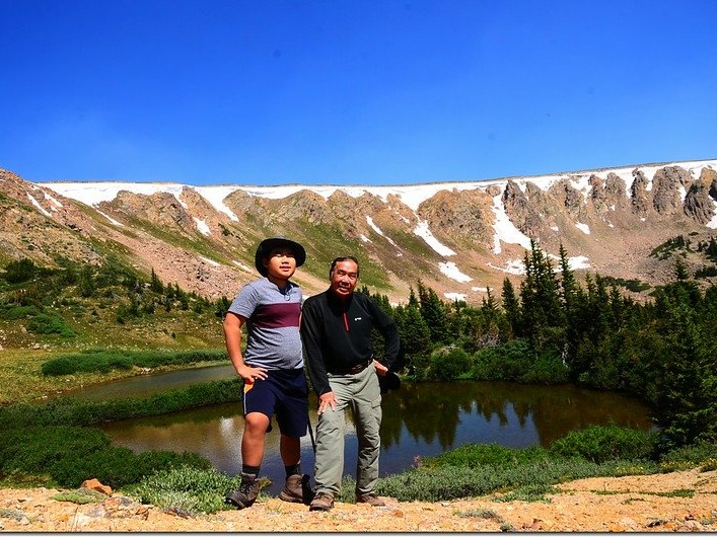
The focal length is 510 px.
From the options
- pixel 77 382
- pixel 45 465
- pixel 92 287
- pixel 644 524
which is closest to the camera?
pixel 644 524

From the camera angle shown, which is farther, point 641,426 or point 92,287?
point 92,287

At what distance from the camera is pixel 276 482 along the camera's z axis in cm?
1611

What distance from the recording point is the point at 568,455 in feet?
63.4

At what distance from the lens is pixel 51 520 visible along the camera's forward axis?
5.45 metres

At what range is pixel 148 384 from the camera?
39.1 m

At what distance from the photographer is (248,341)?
5824 millimetres

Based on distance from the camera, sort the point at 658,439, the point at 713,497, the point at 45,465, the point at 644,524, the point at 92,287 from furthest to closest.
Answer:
1. the point at 92,287
2. the point at 658,439
3. the point at 45,465
4. the point at 713,497
5. the point at 644,524

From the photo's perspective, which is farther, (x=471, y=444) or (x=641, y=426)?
(x=641, y=426)

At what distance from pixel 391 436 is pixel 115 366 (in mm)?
28712

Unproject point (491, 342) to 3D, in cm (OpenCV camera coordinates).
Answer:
(1378, 774, 5309)

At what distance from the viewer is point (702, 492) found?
8330mm

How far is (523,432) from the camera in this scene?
86.8 feet

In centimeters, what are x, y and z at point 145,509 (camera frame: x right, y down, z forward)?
(-240, 271, 571)

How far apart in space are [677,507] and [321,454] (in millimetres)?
4550

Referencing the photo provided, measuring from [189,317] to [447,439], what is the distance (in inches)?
1857

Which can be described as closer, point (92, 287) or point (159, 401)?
point (159, 401)

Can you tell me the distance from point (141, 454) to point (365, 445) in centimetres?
1285

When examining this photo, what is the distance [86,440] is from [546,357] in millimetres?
38316

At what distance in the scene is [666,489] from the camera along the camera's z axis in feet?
31.0

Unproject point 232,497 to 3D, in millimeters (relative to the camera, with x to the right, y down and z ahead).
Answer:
(-1433, 2620, 5794)

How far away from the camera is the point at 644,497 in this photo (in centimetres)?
779

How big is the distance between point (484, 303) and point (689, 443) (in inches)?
2024
